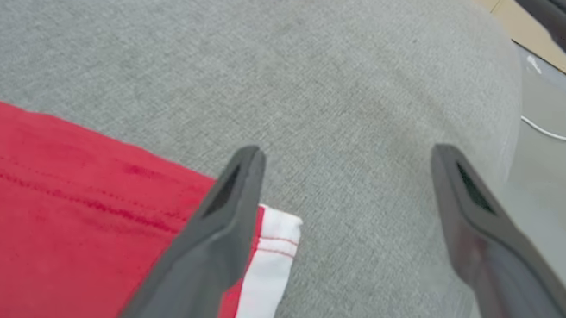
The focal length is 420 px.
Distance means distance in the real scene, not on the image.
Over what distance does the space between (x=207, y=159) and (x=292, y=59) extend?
90 mm

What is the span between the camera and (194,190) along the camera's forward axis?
161mm

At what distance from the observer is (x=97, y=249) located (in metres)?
0.137

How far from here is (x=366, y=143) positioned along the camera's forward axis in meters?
0.223

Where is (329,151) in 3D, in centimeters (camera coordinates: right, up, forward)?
(2.2, 0.4, 20.8)

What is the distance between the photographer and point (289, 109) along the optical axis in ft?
0.698

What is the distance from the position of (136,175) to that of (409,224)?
121 millimetres

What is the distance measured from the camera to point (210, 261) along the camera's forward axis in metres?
0.078

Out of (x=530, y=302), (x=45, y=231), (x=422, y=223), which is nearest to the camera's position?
(x=530, y=302)

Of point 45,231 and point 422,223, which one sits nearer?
point 45,231

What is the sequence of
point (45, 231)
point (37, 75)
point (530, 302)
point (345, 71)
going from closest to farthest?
point (530, 302)
point (45, 231)
point (37, 75)
point (345, 71)

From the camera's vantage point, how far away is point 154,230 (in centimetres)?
14.6

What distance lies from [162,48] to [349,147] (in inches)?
4.02

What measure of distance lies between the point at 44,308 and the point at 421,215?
0.155 m

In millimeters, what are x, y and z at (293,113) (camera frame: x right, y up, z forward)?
(5, 23, 213)

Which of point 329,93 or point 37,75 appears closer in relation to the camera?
point 37,75

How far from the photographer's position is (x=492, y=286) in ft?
0.231

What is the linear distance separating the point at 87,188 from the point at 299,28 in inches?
6.47

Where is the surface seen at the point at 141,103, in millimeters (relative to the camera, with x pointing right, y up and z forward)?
(-58, 23, 179)

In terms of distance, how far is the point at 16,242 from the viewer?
13.1 cm

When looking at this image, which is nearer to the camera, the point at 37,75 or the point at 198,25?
the point at 37,75

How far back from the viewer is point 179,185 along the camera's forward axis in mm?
160
